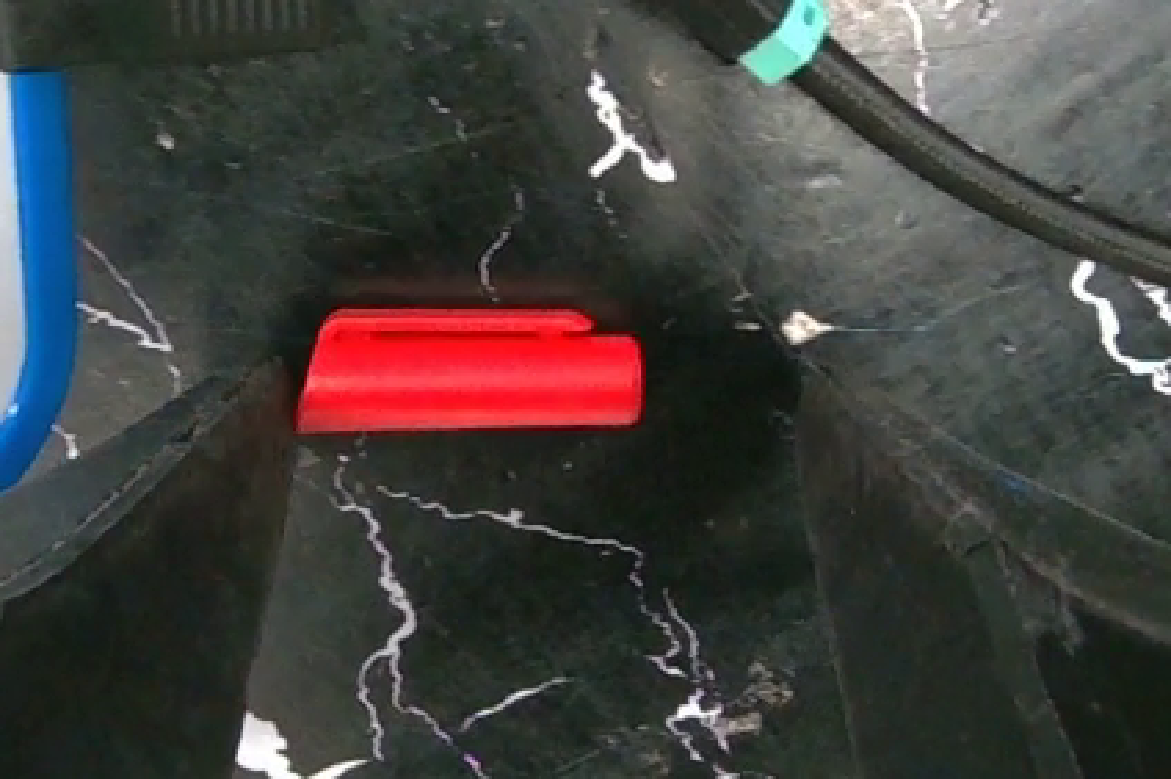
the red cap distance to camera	5.5 inches
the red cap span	1.5 inches
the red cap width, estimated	0.6 inches
